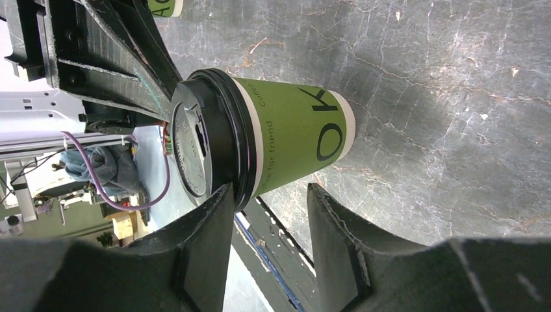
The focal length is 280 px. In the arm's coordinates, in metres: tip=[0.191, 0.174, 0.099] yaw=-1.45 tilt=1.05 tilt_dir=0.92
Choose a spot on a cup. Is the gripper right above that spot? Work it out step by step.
Cup: at (292, 140)
Spot straight below the gripper: (373, 160)
Offset right in the image ≈ -0.008 m
Offset up in the image ≈ 0.022 m
Image right, in the arm's axes = (cos(yaw), sin(yaw)) = (cos(-1.45), sin(-1.45)) = (0.121, -0.993)
Image up, in the arm's axes = (-sin(yaw), cos(yaw)) = (0.993, 0.121)
Move = offset right * image right + offset up * image up = -0.008 * (0.121, -0.993) + 0.022 * (0.993, 0.121) = (0.021, 0.011) m
New position = tip + move = (0.191, 0.174) + (0.021, 0.011) = (0.212, 0.185) m
Distance to move = sqrt(0.021^2 + 0.011^2) = 0.024 m
Lined up (within 0.02 m)? 0.024 >= 0.02, so no
